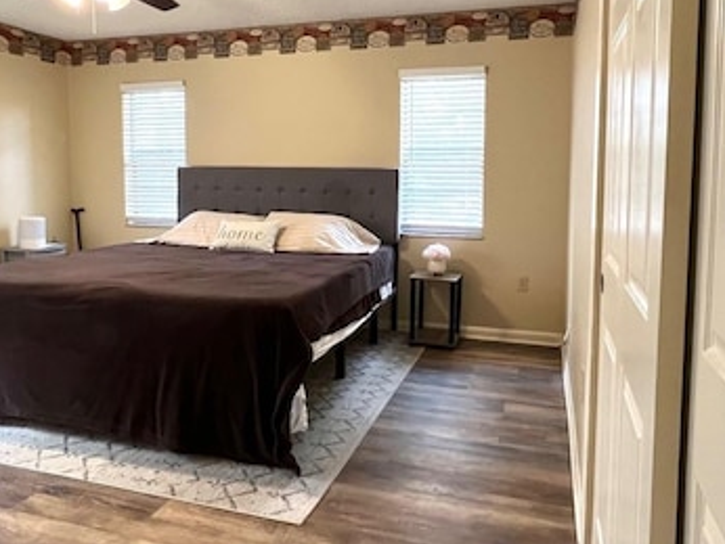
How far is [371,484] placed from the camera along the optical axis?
240 cm

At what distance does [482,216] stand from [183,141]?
2.72 meters

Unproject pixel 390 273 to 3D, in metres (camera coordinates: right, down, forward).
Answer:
(0.23, -0.01, 4.16)

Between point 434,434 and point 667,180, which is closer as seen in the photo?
point 667,180

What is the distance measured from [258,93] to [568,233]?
2.74 meters

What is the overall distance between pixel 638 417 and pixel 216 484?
185 cm

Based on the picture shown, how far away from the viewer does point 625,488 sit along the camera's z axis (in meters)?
1.24

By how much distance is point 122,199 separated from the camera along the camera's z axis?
209 inches

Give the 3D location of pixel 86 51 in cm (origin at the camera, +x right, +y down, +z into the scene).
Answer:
(-253, -207, 514)

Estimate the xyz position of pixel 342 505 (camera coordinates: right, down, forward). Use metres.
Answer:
(-0.06, 0.88, 2.26)

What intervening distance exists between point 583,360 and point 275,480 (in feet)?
4.41

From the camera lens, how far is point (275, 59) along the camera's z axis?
4511 mm

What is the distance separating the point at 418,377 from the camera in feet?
11.6

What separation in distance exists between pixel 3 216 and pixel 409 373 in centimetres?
371

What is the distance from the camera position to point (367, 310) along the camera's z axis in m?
3.55

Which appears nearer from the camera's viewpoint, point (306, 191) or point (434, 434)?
point (434, 434)

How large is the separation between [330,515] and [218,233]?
8.20ft

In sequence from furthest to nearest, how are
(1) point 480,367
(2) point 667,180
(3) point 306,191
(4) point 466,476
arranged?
(3) point 306,191 → (1) point 480,367 → (4) point 466,476 → (2) point 667,180

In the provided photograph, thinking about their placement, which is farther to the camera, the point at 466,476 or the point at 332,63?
the point at 332,63

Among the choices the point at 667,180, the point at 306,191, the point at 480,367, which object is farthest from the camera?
the point at 306,191

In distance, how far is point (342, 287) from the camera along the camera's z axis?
10.1ft

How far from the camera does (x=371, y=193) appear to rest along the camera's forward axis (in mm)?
4335

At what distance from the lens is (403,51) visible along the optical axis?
414 centimetres
